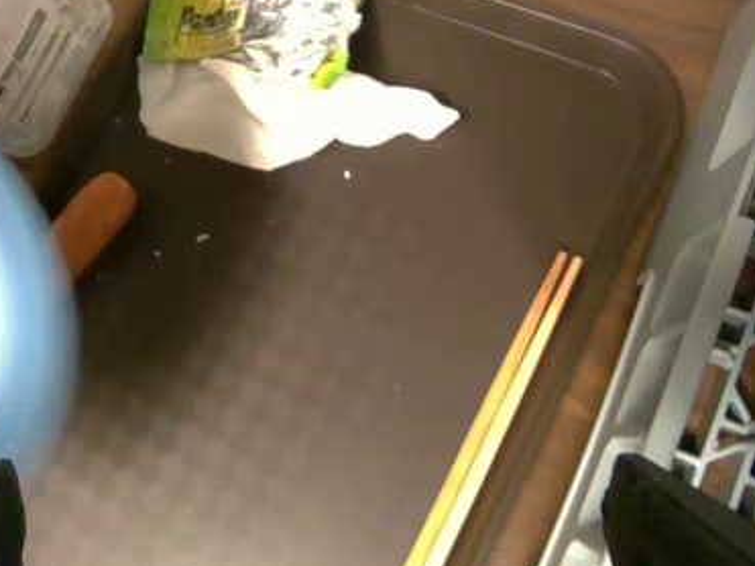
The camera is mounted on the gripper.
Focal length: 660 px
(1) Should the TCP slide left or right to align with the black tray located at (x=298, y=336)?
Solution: left
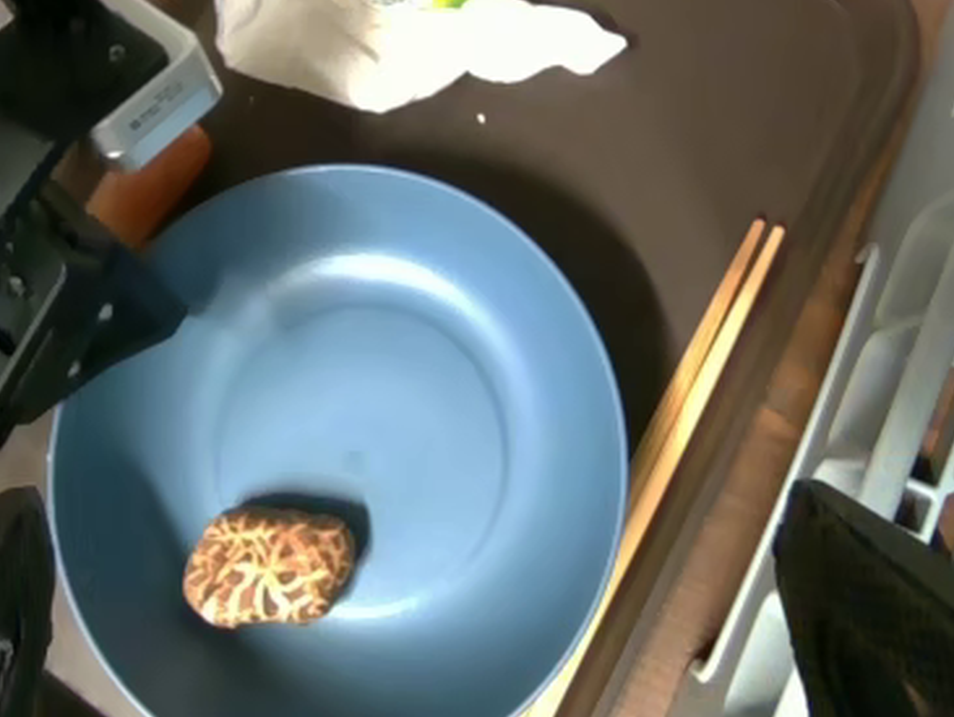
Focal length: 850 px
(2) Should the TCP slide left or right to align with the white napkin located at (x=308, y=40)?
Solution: left
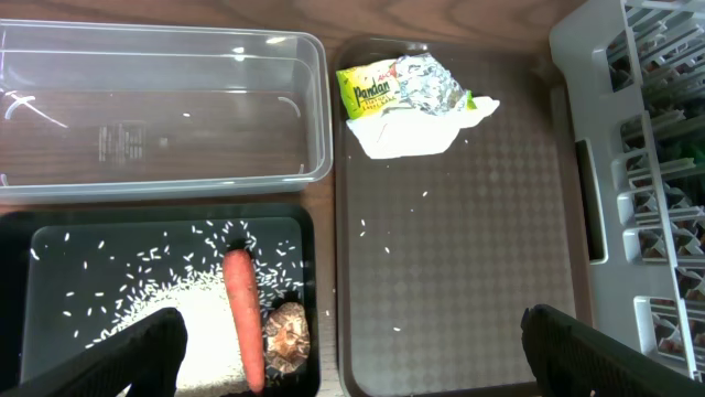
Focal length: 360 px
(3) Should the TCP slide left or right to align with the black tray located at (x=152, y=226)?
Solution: left
